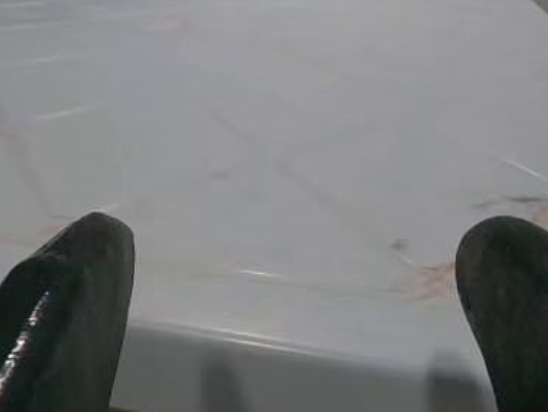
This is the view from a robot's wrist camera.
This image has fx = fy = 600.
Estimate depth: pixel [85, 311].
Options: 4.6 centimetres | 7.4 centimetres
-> 7.4 centimetres
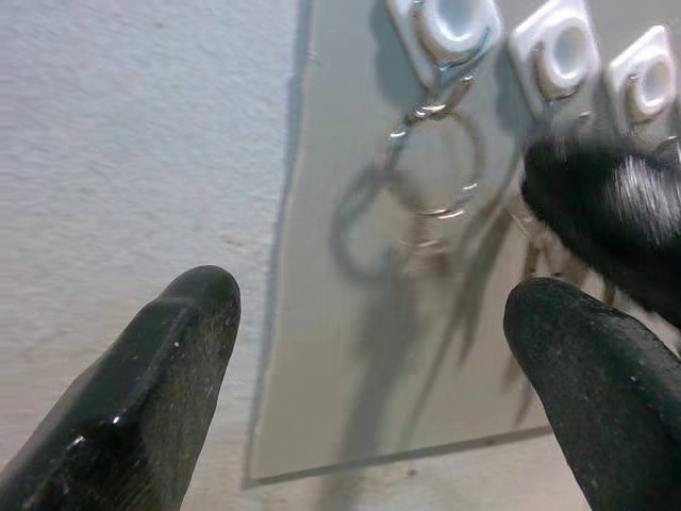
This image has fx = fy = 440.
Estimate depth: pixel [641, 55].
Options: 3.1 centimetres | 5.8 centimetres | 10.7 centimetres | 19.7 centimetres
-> 19.7 centimetres
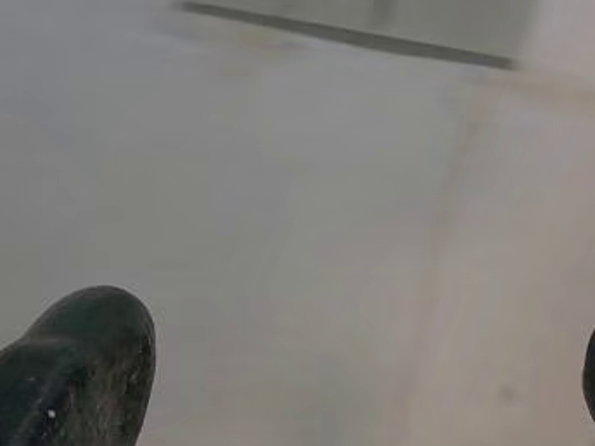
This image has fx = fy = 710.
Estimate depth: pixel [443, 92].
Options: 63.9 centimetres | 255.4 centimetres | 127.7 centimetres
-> 63.9 centimetres
